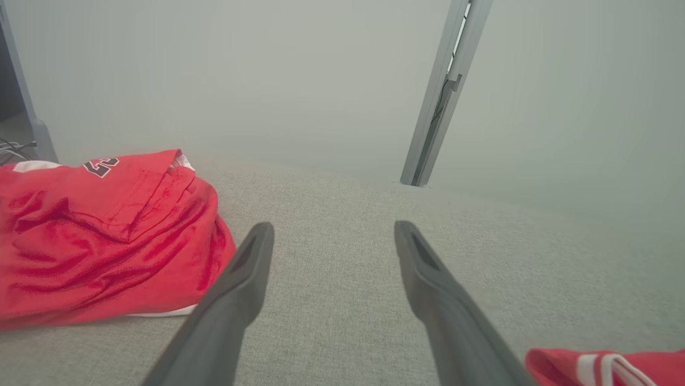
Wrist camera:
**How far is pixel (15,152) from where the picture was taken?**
Estimated at 38.3 inches.

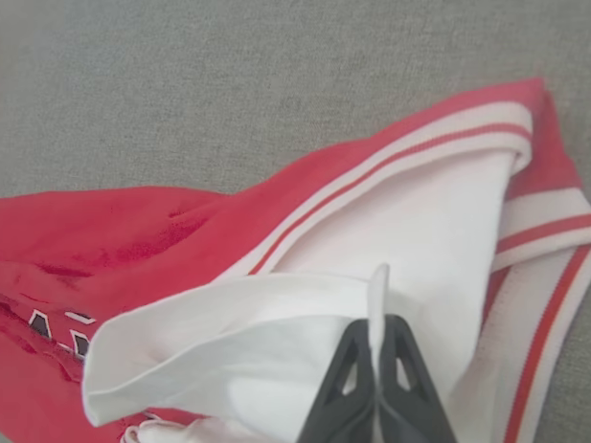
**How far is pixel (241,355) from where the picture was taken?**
Estimated at 5.0 inches.

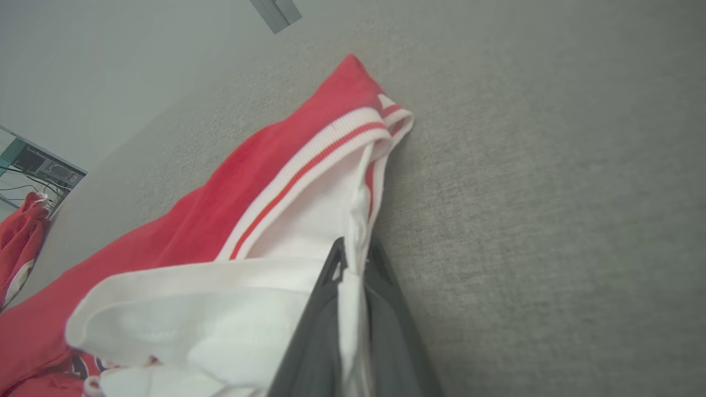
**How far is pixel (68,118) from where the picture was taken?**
Estimated at 30.8 inches.

